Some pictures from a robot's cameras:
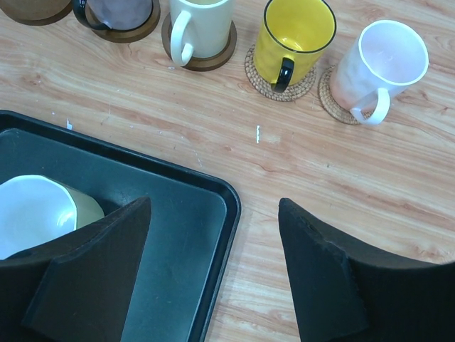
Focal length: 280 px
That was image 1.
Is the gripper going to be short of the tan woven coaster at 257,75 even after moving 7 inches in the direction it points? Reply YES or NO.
YES

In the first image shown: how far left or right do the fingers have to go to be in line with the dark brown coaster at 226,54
0.3 inches to the right

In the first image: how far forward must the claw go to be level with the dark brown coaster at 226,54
around 11.8 inches

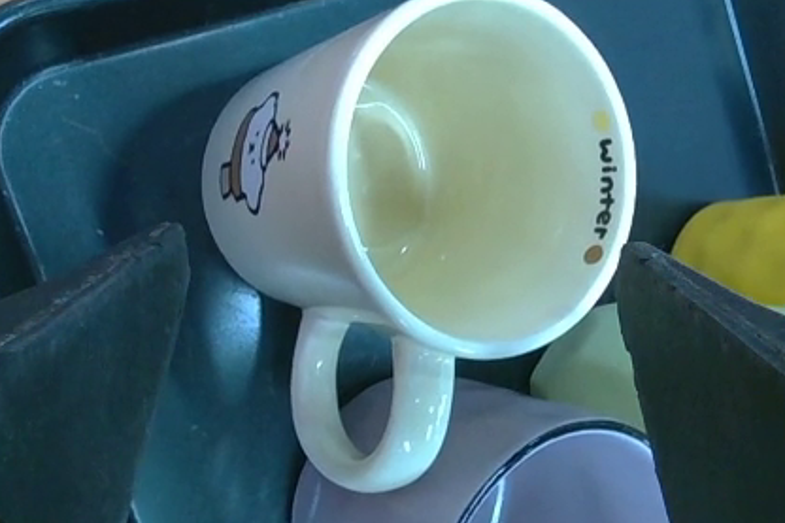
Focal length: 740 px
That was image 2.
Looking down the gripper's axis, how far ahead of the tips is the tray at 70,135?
around 2.0 inches

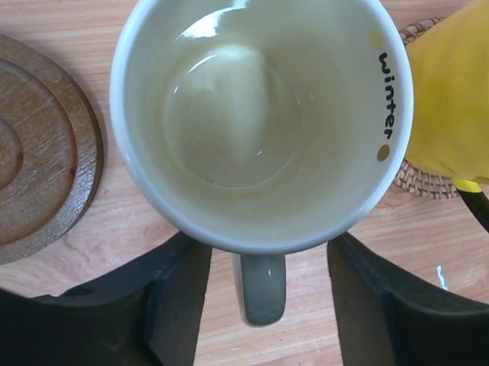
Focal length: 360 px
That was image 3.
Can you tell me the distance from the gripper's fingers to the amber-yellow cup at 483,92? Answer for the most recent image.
around 3.7 inches

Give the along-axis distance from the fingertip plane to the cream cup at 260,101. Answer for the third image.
around 2.6 inches

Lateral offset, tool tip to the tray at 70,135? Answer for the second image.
3.6 inches to the left

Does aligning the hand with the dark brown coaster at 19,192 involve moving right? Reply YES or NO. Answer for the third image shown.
NO

